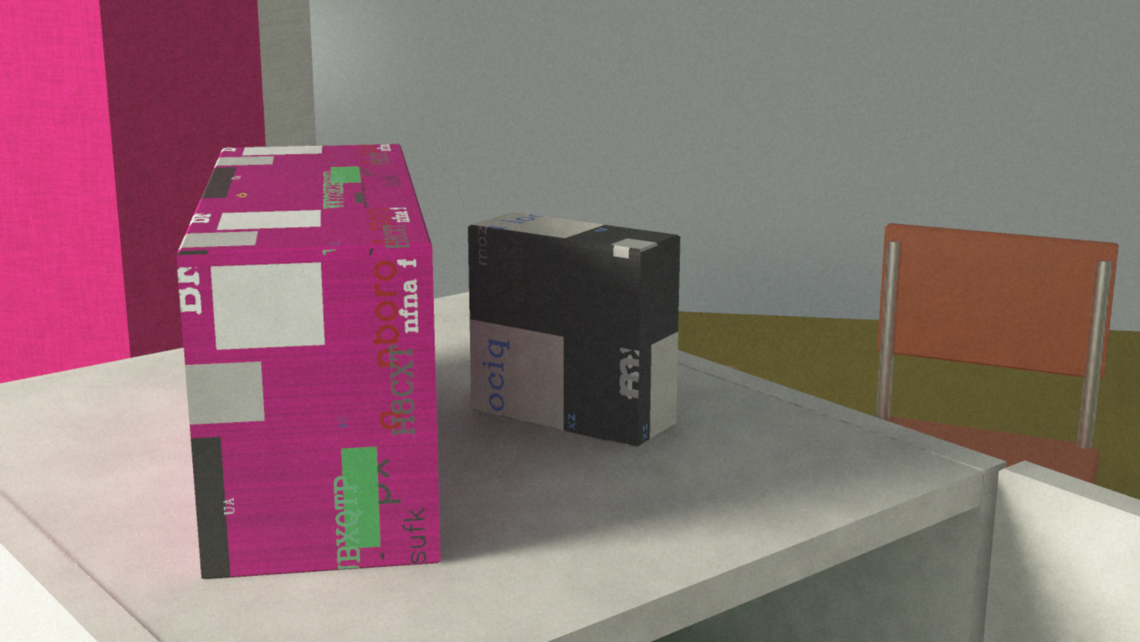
### From the camera, how far is the box at pixel (310, 362)?
Its depth is about 0.386m.

### From the camera, how far is the point at (882, 381)?
Its depth is about 2.799m.

### From the camera, how far is the point at (947, 409)?
Its depth is about 4.245m.

### From the camera, how far is the point at (1092, 491)?
Its depth is about 0.461m.

### From the camera, how far is the point at (539, 551)?
Its depth is about 0.417m.

### From the camera, how far is the point at (572, 552)?
Its depth is about 0.416m.

### how far between the point at (539, 551) and the box at pixel (310, 362)
Somewhere around 0.089m.

